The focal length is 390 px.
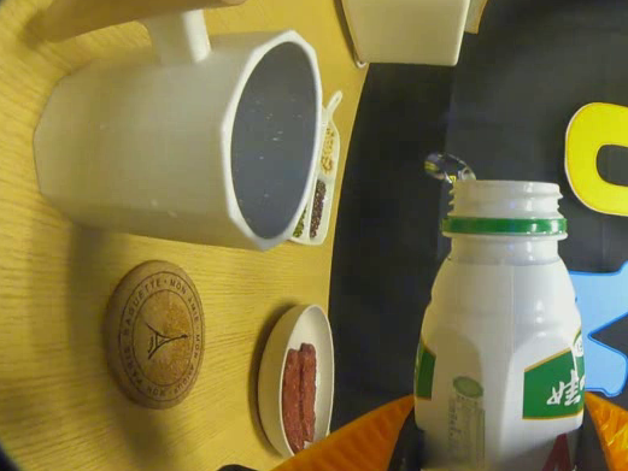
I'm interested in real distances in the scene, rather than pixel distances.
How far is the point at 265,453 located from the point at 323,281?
323 mm

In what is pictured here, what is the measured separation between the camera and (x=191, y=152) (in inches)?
4.28

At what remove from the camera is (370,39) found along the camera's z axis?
1.735 ft

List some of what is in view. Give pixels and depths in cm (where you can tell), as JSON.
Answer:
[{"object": "large white cup", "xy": [176, 137], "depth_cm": 11.0}, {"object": "wooden table", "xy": [25, 276]}, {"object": "white boxy appliance", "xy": [409, 1], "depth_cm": 41.4}, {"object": "round cork coaster", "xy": [154, 334]}, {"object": "white plastic bottle", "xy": [498, 372], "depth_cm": 8.7}]

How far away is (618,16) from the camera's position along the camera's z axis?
71.9 cm

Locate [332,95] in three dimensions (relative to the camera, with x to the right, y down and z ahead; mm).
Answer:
(10, -232, 559)

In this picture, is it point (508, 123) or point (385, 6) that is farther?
point (508, 123)

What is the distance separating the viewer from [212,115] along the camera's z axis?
0.105 metres

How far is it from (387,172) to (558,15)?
0.702m

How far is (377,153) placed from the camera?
0.805 m

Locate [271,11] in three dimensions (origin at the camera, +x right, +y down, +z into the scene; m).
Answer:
(-0.069, -0.232, 0.321)

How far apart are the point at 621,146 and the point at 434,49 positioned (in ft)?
1.815

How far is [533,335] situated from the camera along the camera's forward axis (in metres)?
0.086

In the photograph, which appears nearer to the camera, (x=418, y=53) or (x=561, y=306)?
(x=561, y=306)

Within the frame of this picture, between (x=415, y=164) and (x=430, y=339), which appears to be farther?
(x=415, y=164)

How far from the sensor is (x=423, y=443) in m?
0.110

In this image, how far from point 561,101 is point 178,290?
2.926 feet

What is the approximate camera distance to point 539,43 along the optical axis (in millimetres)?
763
